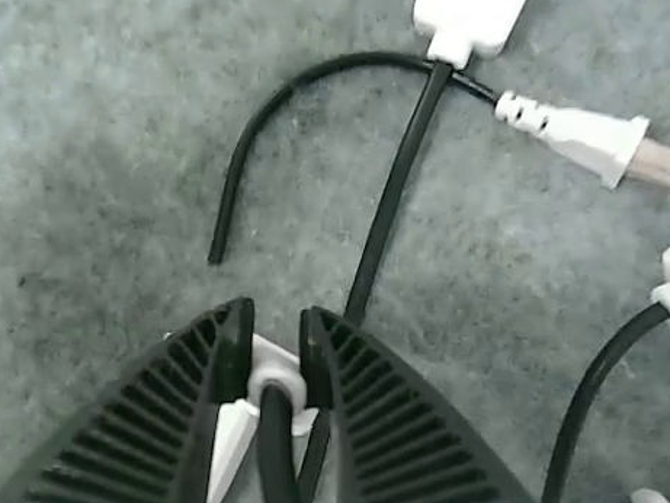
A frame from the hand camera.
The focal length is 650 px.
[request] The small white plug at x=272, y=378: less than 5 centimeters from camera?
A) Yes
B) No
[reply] B)
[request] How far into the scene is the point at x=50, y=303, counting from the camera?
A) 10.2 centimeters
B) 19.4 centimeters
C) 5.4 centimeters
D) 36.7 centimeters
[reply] B)
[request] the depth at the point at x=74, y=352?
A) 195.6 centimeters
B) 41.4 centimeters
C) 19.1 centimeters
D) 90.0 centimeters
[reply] C)
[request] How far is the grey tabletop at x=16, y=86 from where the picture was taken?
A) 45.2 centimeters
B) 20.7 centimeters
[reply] B)
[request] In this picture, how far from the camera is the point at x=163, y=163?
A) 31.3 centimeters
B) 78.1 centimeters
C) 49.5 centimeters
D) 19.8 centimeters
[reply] D)
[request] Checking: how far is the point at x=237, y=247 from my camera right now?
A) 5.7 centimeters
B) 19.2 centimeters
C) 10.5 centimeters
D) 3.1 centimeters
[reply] B)
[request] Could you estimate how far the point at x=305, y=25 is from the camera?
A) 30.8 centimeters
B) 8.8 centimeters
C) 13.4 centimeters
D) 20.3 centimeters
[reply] D)
